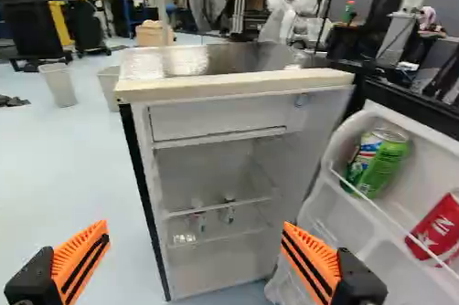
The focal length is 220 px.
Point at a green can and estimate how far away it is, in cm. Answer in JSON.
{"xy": [383, 148], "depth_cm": 33.0}
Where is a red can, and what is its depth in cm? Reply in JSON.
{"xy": [450, 227], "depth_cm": 25.8}
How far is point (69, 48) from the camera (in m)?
4.424
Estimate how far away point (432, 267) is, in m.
0.291
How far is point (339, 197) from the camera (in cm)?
42.7
